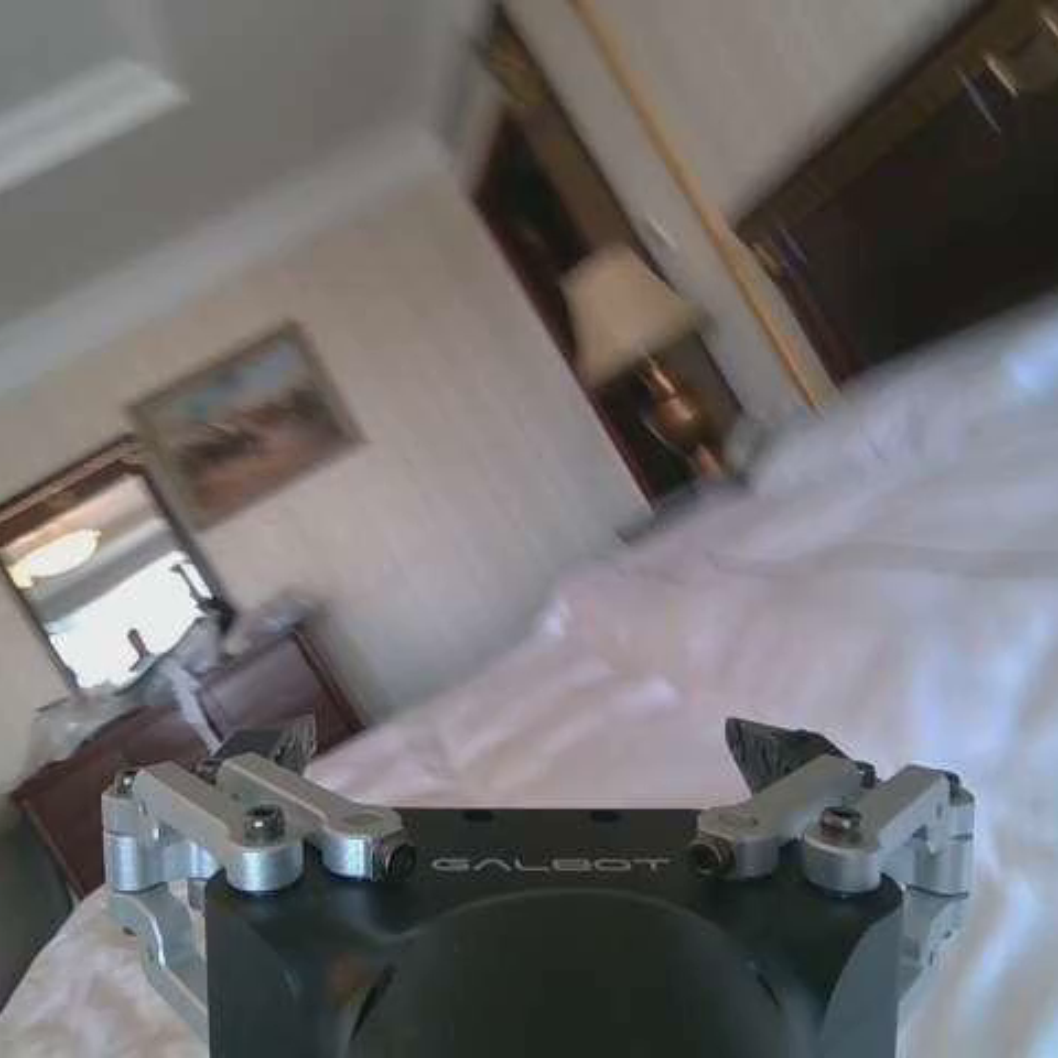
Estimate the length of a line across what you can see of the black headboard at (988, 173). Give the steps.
Actual size ≈ 46.3 cm
Endpoints: (938, 46), (1036, 294)
Size in the image = √((1036 - 938)² + (294 - 46)²) = 267 px
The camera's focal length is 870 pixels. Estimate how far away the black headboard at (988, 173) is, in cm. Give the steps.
Depth = focal length · actual size / size in the image = 870 · 46.3 / 267 = 150.9 cm
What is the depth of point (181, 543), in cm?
360.4
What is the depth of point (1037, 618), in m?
0.542
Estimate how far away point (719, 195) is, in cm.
227.3
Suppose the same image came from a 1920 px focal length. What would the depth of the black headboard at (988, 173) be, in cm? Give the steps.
Depth = focal length · actual size / size in the image = 1920 · 46.3 / 267 = 332.9 cm
